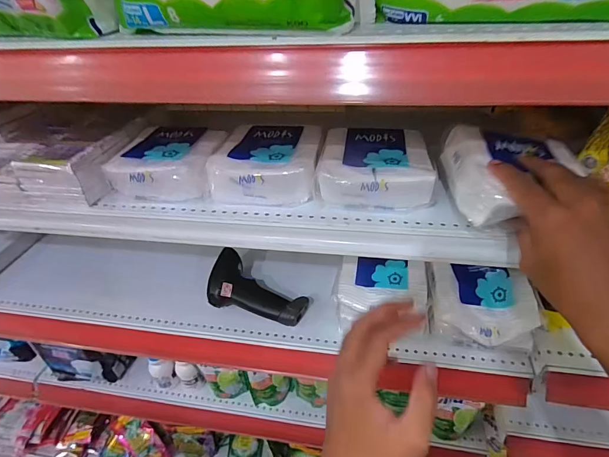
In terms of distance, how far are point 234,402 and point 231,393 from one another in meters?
0.02

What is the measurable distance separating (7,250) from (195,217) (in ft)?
1.79

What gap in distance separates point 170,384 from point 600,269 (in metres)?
0.73

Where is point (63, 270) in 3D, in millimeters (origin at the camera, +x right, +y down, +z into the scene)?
(-467, 82, 735)

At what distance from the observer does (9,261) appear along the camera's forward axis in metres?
0.72

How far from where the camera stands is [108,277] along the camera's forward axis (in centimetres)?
73.2

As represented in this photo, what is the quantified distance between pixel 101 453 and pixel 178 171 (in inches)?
35.14

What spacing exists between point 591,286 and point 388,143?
0.26 m

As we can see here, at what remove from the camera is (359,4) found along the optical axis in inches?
11.72

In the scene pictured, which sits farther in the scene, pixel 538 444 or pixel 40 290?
pixel 40 290

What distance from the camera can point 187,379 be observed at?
2.402 ft

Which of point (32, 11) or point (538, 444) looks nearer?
point (32, 11)

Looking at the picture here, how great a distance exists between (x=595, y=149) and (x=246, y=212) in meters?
0.38

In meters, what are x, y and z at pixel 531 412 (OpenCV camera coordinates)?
(0.353, 0.285, 0.570)

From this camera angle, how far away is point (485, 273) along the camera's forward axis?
48.5cm

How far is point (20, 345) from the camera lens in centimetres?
80.2

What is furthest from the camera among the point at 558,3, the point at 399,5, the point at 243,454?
the point at 243,454

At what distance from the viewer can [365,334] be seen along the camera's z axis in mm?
292

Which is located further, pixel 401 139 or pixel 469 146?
pixel 401 139

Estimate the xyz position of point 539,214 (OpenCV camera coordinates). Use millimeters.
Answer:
(175, -11, 271)

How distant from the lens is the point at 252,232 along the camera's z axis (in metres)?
0.40

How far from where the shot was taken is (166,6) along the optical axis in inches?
11.03

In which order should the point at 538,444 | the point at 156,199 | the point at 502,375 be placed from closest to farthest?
the point at 156,199 < the point at 502,375 < the point at 538,444
